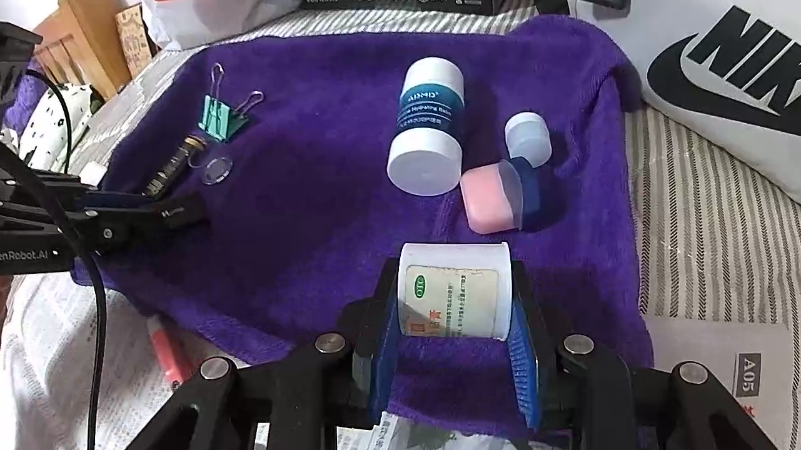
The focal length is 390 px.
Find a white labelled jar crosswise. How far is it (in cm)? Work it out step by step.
Position in the image: (454, 285)
Edges: (397, 292), (512, 292)
Apparent span = 512 - 397 = 115 px
Real span: about 3.1 cm
Distance = focal length * real span / apparent span = 390 * 3.1 / 115 = 10.5 cm
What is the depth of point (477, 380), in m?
0.135
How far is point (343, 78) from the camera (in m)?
0.262
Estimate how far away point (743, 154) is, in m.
0.187
